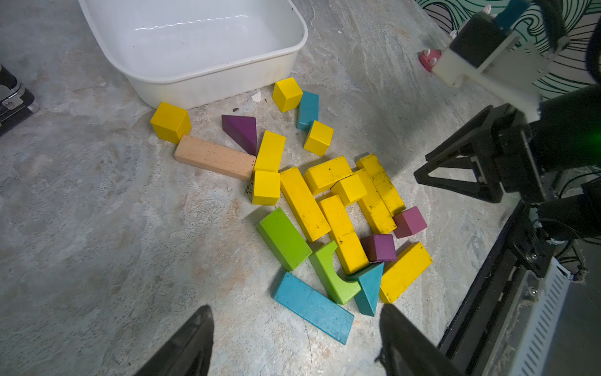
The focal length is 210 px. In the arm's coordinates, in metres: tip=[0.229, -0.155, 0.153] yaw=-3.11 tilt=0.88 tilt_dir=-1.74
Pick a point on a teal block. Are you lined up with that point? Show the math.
Teal block: at (295, 295)
Where the gripper would land, going straight down: (264, 295)
Gap right in the image ≈ 0.031 m
Gap up in the image ≈ 0.000 m
Image right, in the arm's axes = (cos(yaw), sin(yaw)) = (cos(-3.11), sin(-3.11)) = (-1.000, -0.032)
Image up, in the arm's axes = (-sin(yaw), cos(yaw)) = (0.032, -1.000)
Move = gap right · image right + gap up · image up = 0.031 · (-1.000, -0.032) + 0.000 · (0.032, -1.000) = (-0.031, -0.001) m
New position = tip + move = (0.229, -0.155) + (-0.031, -0.001) = (0.198, -0.156) m
Length of the move = √((-0.031)² + (-0.001)²) = 0.031 m
Lined up (within 0.02 m)? 0.031 ≥ 0.02, so no
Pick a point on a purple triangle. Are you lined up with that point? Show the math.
Purple triangle: at (238, 127)
Where the gripper would land, going straight down: (264, 295)
Gap right in the image ≈ -0.043 m
Gap up in the image ≈ 0.176 m
Image right, in the arm's axes = (cos(yaw), sin(yaw)) = (cos(-3.11), sin(-3.11)) = (-1.000, -0.032)
Image up, in the arm's axes = (-sin(yaw), cos(yaw)) = (0.032, -1.000)
Move = gap right · image right + gap up · image up = -0.043 · (-1.000, -0.032) + 0.176 · (0.032, -1.000) = (0.049, -0.175) m
New position = tip + move = (0.229, -0.155) + (0.049, -0.175) = (0.278, -0.330) m
Length of the move = √(0.049² + (-0.175)²) = 0.182 m
Lined up (within 0.02 m)? 0.182 ≥ 0.02, so no
